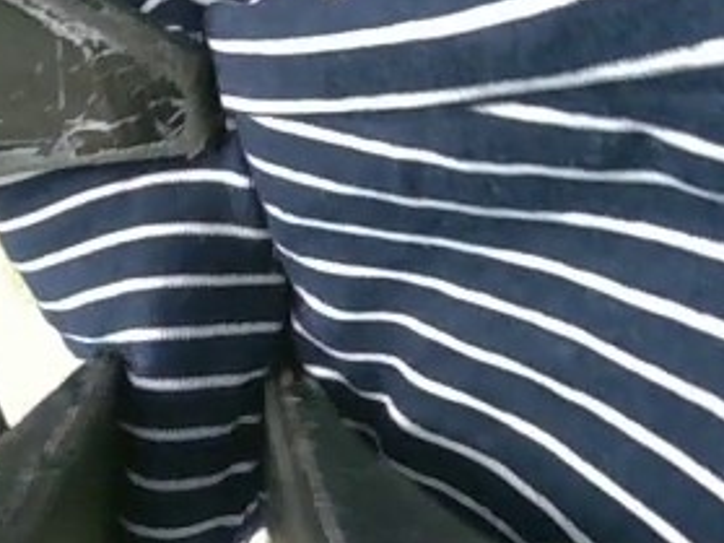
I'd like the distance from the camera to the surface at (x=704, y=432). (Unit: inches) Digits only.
3.6

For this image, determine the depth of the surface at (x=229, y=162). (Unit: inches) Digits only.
4.9

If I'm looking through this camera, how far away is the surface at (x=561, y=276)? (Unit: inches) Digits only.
4.0

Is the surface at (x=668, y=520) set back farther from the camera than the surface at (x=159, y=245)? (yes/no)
no

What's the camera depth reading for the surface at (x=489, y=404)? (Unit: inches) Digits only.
4.3

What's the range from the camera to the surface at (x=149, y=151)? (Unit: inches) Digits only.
4.8

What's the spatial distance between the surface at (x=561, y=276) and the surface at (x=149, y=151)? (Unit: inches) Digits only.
2.0

